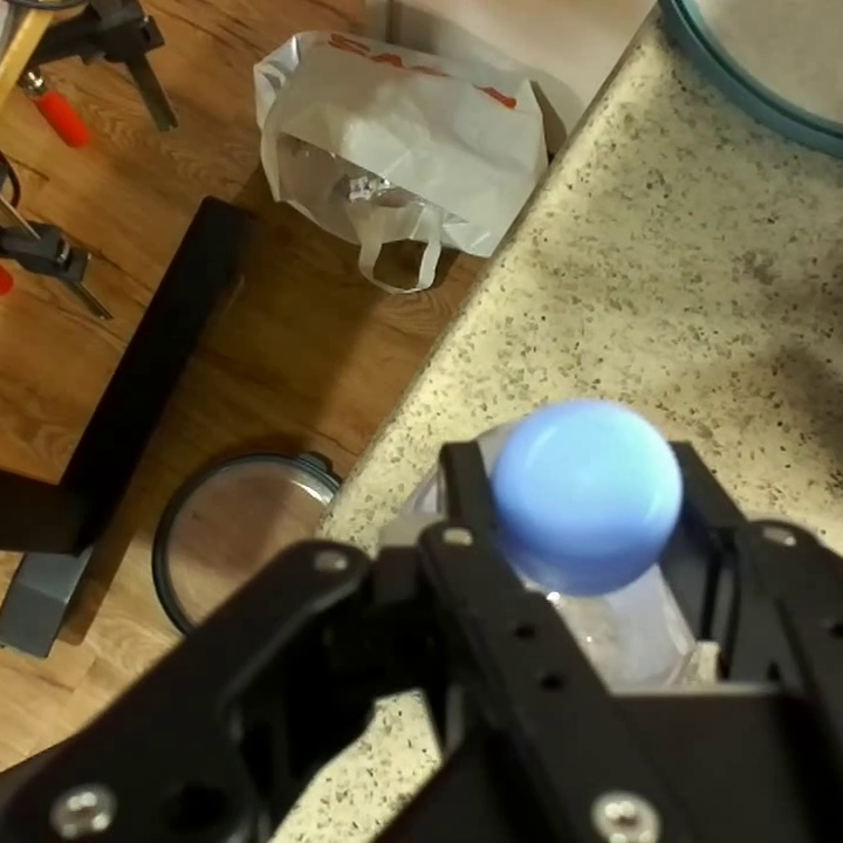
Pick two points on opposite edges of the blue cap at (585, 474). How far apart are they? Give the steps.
True size ≈ 3.5 cm
Endpoints: (577, 400), (600, 593)
Apparent size = √((600 − 577)² + (593 − 400)²) = 194 px
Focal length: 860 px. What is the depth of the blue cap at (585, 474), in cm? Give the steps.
Depth = focal length × true size / apparent size = 860 × 3.5 / 194 = 15.5 cm
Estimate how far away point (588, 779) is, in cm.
7.3
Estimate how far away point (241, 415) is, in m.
1.243
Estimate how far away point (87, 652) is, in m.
1.181
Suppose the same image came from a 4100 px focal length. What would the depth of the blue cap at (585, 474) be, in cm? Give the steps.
Depth = focal length × true size / apparent size = 4100 × 3.5 / 194 = 74.0 cm
